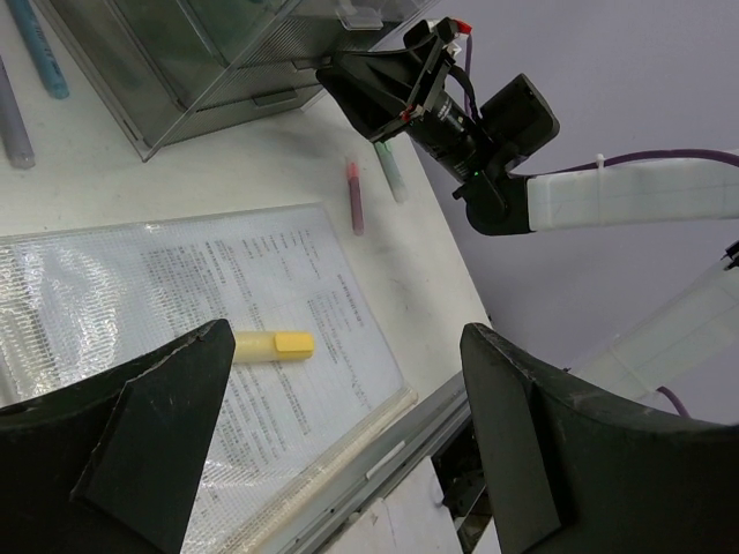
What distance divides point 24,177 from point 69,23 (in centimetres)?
13.4

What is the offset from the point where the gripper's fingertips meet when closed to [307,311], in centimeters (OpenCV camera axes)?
(-4.4, 1.1, 27.2)

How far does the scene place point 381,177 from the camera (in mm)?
640

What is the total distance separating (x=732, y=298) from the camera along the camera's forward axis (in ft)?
1.247

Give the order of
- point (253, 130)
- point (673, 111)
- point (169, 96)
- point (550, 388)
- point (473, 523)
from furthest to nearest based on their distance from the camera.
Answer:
point (673, 111)
point (473, 523)
point (253, 130)
point (169, 96)
point (550, 388)

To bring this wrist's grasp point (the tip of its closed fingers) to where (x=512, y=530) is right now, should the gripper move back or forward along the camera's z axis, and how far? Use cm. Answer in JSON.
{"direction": "back", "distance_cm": 5.0}

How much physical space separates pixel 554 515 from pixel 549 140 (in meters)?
0.430

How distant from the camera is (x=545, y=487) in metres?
0.080

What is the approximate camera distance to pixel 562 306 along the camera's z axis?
0.758 metres

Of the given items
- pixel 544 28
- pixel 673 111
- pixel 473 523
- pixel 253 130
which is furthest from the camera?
pixel 544 28

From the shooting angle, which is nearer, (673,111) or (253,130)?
(253,130)

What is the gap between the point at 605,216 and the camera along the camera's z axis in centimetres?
41.9

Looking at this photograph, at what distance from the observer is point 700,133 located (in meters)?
0.618

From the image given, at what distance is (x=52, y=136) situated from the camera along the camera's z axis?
0.976ft

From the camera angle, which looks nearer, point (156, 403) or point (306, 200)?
point (156, 403)

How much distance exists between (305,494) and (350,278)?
22.3 centimetres

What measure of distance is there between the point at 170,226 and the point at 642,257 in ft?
2.189

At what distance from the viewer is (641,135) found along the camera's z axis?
65.7 cm

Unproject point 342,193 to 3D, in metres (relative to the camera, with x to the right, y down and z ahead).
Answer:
(-0.022, -0.106, 0.545)

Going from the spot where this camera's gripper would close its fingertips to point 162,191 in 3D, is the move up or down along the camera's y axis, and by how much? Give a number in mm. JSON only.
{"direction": "up", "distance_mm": 86}

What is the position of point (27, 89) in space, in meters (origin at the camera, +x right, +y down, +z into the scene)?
(-0.220, -0.127, 0.295)

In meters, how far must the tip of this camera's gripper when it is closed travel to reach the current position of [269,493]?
0.224

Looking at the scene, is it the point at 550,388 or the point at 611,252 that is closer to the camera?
the point at 550,388

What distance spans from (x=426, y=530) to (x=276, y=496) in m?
0.189

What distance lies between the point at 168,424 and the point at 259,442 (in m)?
0.245

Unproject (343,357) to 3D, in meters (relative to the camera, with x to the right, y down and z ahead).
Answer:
(-0.017, 0.073, 0.435)

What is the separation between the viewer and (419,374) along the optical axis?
52.9 centimetres
